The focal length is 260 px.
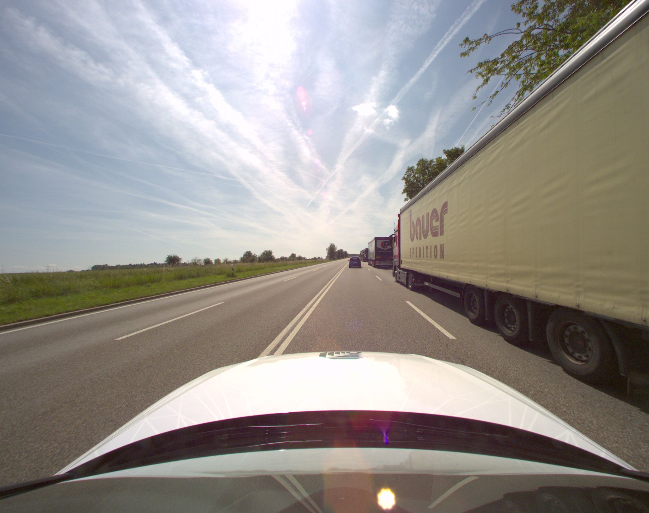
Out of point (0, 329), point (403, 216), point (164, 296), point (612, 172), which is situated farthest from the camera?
point (403, 216)

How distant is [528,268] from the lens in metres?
3.80

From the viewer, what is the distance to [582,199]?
112 inches

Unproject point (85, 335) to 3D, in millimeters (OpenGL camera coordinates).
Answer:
(-4931, -1617, -5638)

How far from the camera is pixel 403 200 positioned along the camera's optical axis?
2547 cm

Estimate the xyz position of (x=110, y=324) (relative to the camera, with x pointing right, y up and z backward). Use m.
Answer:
(-5.09, -1.61, -6.48)

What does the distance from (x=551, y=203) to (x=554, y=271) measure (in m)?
0.90

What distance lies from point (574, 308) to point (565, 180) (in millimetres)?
1564

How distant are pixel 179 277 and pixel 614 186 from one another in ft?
58.2

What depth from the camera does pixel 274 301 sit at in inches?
363

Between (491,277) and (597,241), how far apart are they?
217 cm

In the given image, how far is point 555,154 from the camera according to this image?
3.22 m

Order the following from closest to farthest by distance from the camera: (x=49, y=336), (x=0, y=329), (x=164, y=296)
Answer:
(x=49, y=336) < (x=0, y=329) < (x=164, y=296)

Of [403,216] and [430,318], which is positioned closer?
[430,318]

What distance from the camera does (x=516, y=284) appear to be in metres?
4.07

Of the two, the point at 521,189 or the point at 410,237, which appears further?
the point at 410,237

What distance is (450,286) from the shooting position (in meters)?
8.89

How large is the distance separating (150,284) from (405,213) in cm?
1288

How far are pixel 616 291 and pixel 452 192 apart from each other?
4594mm

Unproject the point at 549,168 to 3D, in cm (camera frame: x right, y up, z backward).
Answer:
(305, 118, -334)

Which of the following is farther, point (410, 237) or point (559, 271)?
point (410, 237)

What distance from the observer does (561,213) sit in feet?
10.4

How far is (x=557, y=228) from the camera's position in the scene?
10.6ft
